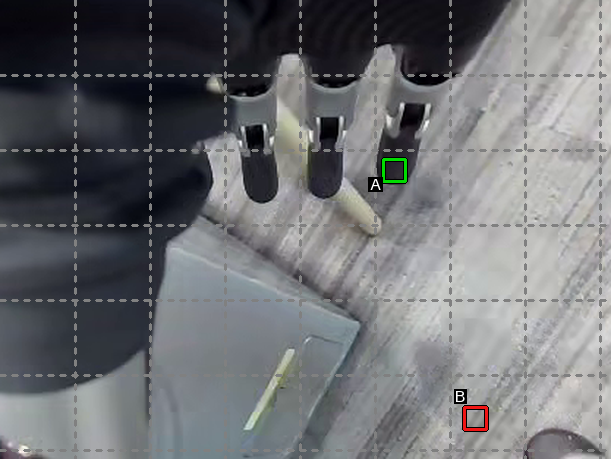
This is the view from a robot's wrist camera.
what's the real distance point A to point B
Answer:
The distance of point A from point B is about 0.469 m.
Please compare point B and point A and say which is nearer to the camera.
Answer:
Depth-wise, of point B and point A, the nearer is point A.
